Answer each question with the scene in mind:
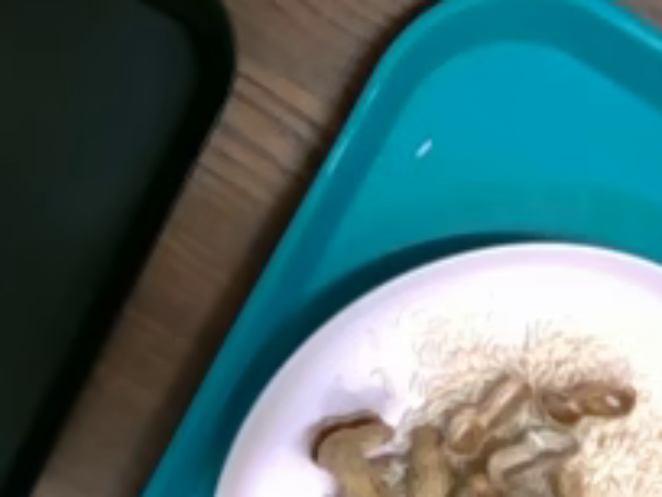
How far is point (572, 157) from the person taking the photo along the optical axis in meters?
0.309

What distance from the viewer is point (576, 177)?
0.310 meters

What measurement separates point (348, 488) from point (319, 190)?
84mm

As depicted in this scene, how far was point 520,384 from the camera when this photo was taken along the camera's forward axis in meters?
0.300

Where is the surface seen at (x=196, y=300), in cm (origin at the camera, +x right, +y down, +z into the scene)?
(-3.9, 1.5, 30.5)

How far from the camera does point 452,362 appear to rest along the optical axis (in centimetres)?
30.3

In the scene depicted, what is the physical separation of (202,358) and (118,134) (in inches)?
2.66

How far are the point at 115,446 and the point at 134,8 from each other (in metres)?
0.124

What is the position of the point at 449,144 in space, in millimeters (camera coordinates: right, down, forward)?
(34, -29, 305)

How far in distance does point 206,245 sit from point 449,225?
0.070 metres

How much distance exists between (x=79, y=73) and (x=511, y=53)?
12.0cm

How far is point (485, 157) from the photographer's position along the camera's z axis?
0.306m

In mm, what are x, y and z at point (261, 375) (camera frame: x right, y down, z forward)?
(-20, 37, 302)

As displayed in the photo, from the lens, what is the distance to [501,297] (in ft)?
0.989

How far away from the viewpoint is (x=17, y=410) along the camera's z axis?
299mm

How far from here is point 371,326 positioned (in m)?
0.298

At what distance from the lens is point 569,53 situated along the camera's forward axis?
12.00 inches

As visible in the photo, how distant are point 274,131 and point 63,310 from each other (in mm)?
78
